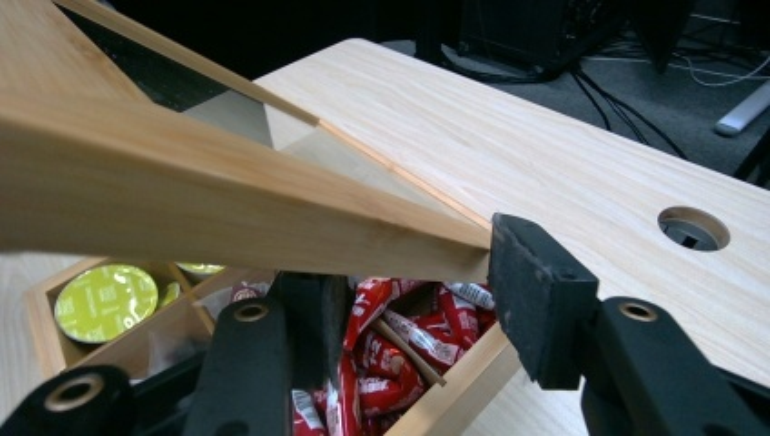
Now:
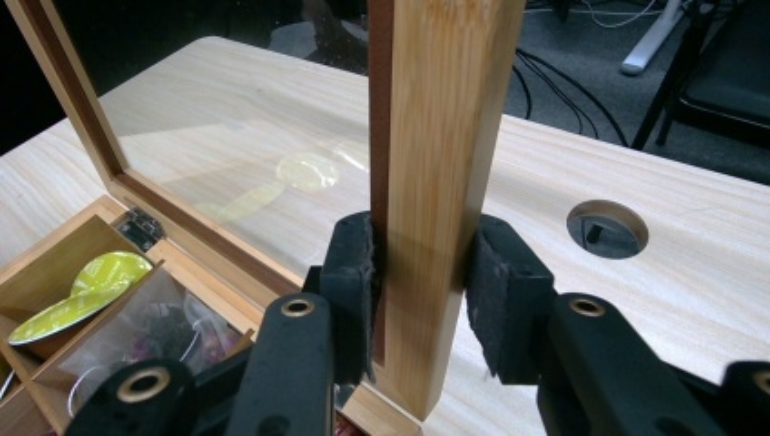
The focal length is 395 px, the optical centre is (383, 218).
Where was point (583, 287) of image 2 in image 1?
[667, 265]
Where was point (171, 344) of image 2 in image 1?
hidden
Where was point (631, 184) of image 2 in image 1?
[719, 200]
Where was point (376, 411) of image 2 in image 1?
hidden
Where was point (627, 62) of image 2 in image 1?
[723, 122]
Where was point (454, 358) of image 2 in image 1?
hidden
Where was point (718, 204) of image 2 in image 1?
out of view
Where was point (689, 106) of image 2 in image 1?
out of view
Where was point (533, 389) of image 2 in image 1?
hidden
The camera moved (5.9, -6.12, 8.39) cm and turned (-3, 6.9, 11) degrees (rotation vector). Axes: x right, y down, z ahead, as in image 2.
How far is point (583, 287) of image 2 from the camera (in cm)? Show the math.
In image 1: (667, 265)
Lens distortion: small
Corrected for the turn = (667, 265) rotated by (3, -6.9, -11) degrees = (602, 195)
Parallax in y = 195 − 287 = -92 px
Pixels from centre = 195 − 218 = -23 px
Depth = (focal length × move down − pixels from centre × move ahead) / parallax = (395 × (-6.12) − (-23) × 8.39) / (-92) = (-2417.4 − (-192.97)) / (-92) = -2224.43 / (-92) = 24.2 cm
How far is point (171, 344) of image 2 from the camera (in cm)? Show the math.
In image 1: hidden, so can't triangulate
Estimated depth ≈ 18.3 cm
